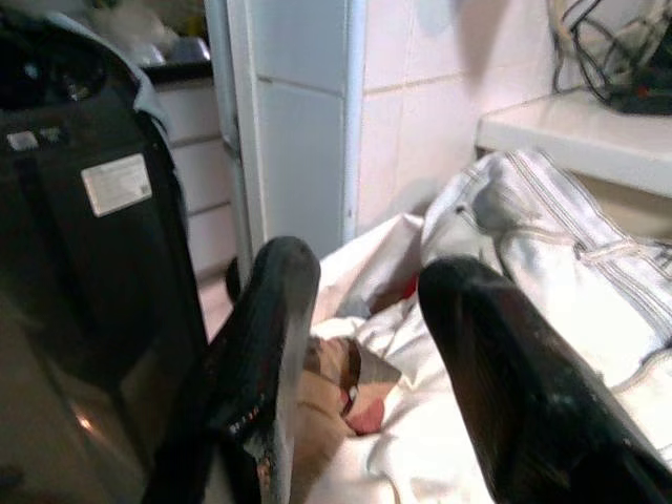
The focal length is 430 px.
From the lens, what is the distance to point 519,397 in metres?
0.060

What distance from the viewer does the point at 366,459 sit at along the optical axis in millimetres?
197

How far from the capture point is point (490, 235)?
31.5cm

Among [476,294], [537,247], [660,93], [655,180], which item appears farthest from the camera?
[660,93]

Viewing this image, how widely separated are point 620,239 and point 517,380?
0.257 m

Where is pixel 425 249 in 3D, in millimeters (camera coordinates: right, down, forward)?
(75, 2, 355)

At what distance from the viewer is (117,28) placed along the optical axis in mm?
995

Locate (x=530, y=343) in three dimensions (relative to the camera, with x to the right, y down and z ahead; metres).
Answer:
(0.030, 0.015, 0.064)

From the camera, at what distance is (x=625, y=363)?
225 millimetres

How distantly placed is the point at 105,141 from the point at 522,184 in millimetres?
379

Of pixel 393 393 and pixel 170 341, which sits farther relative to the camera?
pixel 170 341

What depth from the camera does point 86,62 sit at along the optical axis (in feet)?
1.434

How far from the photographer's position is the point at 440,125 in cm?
42.7

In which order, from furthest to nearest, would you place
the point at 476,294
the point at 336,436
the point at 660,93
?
the point at 660,93 > the point at 336,436 > the point at 476,294

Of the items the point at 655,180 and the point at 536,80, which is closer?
the point at 655,180

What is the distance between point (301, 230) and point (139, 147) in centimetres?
18.7

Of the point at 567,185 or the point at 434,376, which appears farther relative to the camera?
the point at 567,185

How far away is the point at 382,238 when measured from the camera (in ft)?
1.175

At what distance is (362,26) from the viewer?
317 millimetres

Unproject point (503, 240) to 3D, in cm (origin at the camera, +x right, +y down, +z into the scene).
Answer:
(11.7, -0.4, 29.5)

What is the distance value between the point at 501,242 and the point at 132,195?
1.190 ft

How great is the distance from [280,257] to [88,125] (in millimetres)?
394

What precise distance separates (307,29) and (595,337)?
30.6 centimetres
